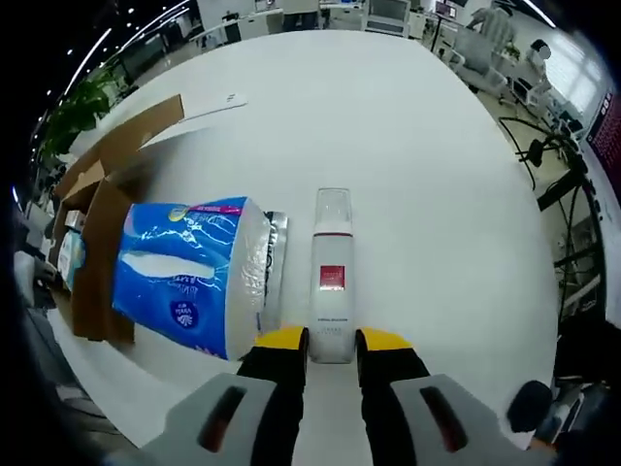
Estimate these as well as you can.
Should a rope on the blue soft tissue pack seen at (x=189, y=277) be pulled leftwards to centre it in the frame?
no

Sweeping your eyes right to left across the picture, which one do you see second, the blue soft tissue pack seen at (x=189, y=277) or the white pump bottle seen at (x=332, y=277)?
the blue soft tissue pack

